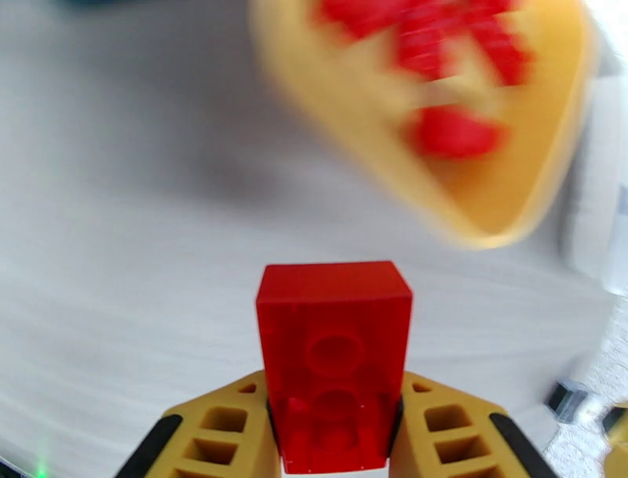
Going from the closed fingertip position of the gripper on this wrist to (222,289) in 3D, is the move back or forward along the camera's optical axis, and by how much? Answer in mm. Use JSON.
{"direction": "forward", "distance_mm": 72}

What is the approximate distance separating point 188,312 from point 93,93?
4.85 inches

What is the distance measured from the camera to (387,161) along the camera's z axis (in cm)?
17.8

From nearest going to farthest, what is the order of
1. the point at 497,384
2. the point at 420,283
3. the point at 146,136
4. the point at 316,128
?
the point at 146,136 < the point at 316,128 < the point at 420,283 < the point at 497,384

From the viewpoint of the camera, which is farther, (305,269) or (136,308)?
(136,308)

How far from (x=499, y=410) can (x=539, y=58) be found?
0.838 feet

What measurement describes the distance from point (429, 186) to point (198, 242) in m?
0.134

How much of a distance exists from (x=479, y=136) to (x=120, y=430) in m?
0.287

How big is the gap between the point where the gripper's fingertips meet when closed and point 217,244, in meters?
0.096

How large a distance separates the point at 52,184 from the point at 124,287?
0.066 m

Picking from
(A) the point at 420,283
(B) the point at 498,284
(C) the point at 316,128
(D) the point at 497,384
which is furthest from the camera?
(D) the point at 497,384

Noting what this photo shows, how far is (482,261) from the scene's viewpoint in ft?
0.748

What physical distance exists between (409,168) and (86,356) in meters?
0.219

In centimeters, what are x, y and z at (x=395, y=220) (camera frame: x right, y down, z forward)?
(4.1, -0.6, 19.1)

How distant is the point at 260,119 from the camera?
0.499 feet

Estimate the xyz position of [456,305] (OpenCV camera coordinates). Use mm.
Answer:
(97, 55, 227)

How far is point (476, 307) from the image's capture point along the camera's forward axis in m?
0.236

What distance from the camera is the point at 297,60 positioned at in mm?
147

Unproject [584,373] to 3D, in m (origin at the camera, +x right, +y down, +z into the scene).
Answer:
(0.525, 0.288, 0.446)

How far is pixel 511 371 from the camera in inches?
11.37

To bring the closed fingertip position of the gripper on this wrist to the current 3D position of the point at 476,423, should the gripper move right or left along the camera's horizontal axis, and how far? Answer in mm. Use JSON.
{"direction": "right", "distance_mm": 31}

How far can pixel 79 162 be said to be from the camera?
0.122 m

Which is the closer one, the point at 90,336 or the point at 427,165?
the point at 90,336

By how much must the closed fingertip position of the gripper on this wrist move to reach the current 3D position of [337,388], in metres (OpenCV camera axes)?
(0.001, -0.013, -0.022)

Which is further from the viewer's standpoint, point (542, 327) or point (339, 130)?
point (542, 327)

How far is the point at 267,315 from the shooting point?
6.4 centimetres

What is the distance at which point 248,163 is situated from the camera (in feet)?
0.507
